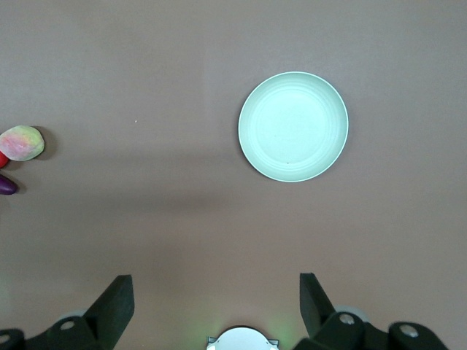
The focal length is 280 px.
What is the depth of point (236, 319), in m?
0.711
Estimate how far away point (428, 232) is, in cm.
63.6
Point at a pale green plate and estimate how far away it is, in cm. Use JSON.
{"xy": [294, 119], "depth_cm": 59.3}
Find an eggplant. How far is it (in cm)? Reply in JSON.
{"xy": [9, 187], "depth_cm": 63.6}
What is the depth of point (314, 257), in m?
0.663
